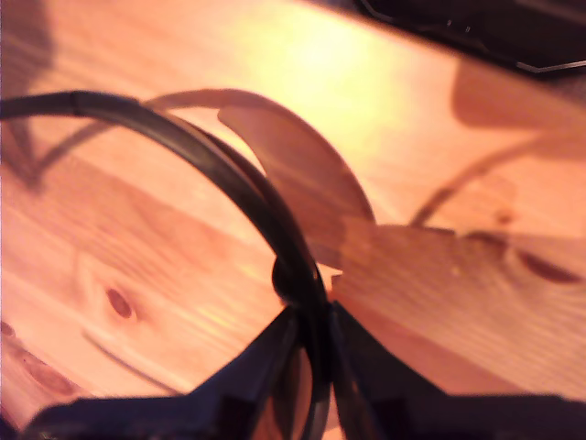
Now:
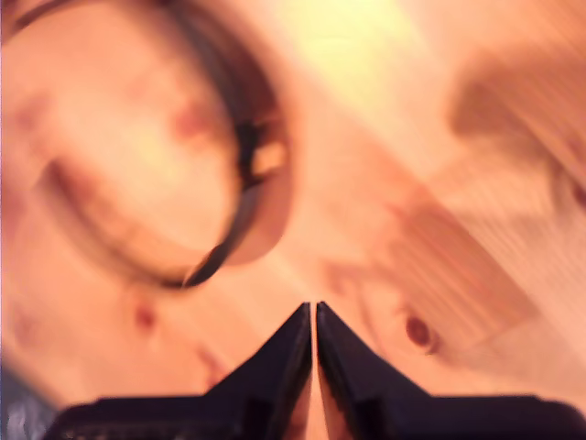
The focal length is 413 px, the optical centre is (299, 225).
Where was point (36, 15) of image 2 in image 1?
out of view
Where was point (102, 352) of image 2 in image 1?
out of view
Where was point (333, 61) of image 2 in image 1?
hidden
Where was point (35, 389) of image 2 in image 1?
out of view
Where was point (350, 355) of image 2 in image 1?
on the gripper
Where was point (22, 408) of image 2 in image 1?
out of view
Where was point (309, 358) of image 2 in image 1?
on the gripper
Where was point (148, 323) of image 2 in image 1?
out of view
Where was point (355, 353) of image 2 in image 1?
on the gripper
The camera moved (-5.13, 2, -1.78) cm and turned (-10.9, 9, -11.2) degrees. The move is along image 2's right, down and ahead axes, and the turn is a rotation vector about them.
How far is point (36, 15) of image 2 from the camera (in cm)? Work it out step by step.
Same point in image 1: out of view, so can't triangulate
Depth by eye ~ 19.0 cm
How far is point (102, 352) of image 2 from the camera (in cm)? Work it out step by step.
Same point in image 1: out of view, so can't triangulate
Depth by eye ~ 30.5 cm
